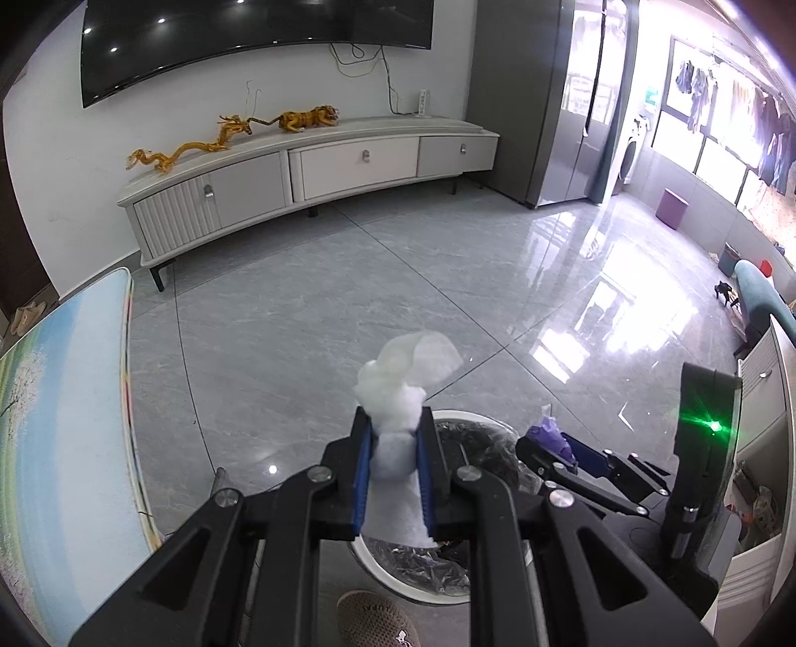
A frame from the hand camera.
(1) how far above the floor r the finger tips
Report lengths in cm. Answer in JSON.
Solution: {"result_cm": 50.4}
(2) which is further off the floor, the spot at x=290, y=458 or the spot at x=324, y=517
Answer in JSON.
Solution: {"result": "spot at x=324, y=517"}
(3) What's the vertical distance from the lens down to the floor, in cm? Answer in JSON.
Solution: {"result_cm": 62.4}
